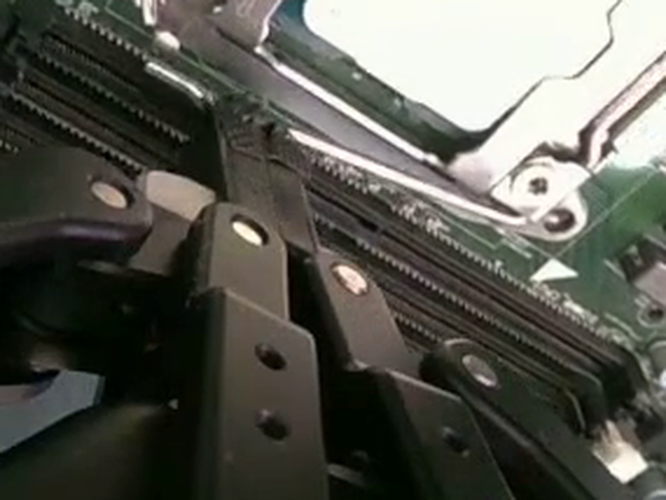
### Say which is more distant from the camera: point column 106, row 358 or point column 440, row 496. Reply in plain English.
Point column 106, row 358 is further.

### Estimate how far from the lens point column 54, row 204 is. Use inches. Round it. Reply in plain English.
Approximately 4 inches.

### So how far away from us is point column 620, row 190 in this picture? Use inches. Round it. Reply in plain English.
Looks like 7 inches.

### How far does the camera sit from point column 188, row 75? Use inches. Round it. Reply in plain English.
That's 6 inches.

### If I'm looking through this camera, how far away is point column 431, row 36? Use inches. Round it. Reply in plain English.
Depth: 6 inches.

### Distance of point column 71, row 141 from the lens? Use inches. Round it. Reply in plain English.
It's 6 inches away.

